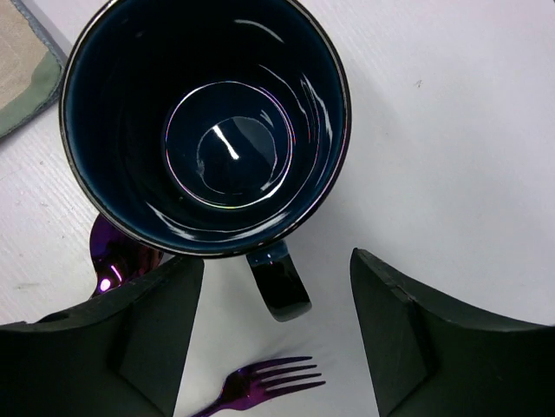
Farther one, the mug at pixel [208, 122] or the point at [177, 390]? I'd go with the mug at pixel [208, 122].
Is the point at [239, 109] less than 26 cm out from the lens? yes
Guess how far the point at [379, 145] is from the lens. Give it in centimetres. I'd estimate 19.3 cm.
